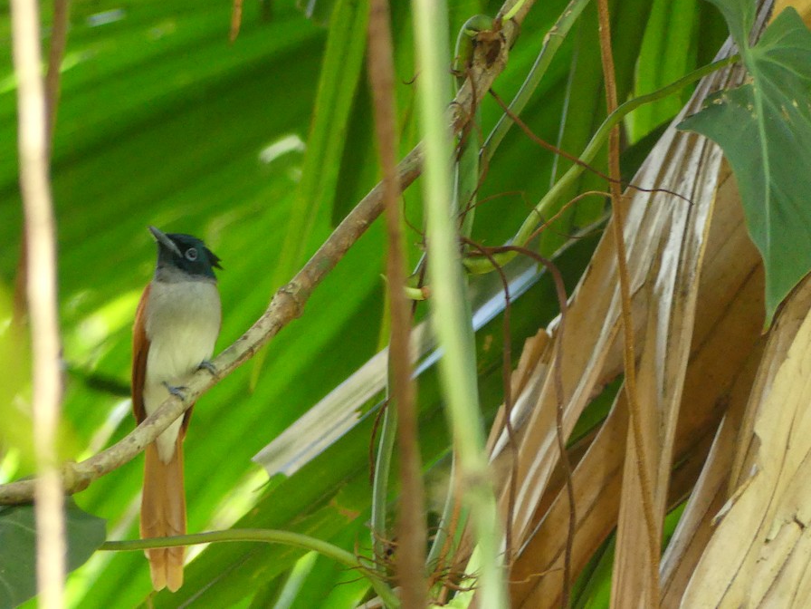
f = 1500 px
The z-distance from the camera to the thin green stem at 263,537 is 30.4 in.
